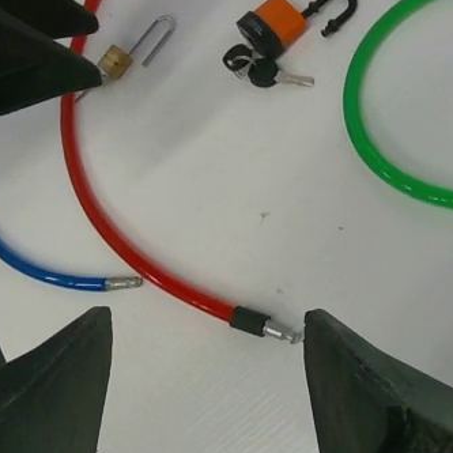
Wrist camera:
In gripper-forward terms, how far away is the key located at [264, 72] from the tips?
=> approximately 31 cm
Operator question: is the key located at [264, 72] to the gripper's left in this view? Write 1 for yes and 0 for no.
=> 0
